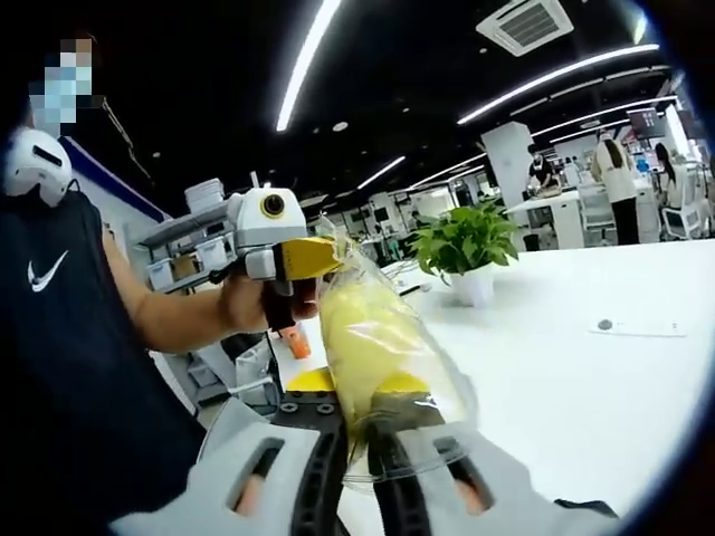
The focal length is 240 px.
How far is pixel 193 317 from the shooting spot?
0.855 ft

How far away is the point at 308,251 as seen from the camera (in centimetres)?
14.5

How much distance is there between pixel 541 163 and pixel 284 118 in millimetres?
3910

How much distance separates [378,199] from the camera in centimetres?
595.5

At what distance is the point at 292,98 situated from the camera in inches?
75.67

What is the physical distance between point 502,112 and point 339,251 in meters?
5.481

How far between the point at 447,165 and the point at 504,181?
5.151 ft

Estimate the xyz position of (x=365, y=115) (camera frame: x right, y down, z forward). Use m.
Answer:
(0.101, -2.255, 3.069)

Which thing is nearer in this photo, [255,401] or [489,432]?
[489,432]

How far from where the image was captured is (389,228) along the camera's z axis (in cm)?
586.5

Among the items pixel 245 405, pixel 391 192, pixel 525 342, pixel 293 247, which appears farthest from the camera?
pixel 391 192

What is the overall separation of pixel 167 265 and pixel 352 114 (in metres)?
3.053

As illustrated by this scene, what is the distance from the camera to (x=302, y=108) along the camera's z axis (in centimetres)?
245.6

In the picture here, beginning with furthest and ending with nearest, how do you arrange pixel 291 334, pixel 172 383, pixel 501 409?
pixel 172 383
pixel 291 334
pixel 501 409

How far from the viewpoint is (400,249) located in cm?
544.1

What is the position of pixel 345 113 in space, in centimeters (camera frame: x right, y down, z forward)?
(-19.2, -215.5, 287.1)

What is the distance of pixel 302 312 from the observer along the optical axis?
0.234 meters

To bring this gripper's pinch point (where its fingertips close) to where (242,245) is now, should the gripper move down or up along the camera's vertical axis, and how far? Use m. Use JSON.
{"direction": "up", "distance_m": 0.075}

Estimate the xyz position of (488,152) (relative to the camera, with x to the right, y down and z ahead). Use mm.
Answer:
(3003, -2594, 4427)

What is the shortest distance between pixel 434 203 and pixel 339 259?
591.5 cm

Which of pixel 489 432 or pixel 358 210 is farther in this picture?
pixel 358 210

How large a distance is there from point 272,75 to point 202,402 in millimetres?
3418

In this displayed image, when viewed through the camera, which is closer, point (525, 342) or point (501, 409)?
point (501, 409)

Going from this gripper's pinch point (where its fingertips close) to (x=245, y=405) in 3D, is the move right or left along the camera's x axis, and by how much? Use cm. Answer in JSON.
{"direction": "left", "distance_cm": 21.9}

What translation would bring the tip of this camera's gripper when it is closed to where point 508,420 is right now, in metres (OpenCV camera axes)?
(0.226, 0.193, 0.127)

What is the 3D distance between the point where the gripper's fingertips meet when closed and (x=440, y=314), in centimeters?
69.3

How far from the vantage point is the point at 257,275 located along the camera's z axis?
0.177m
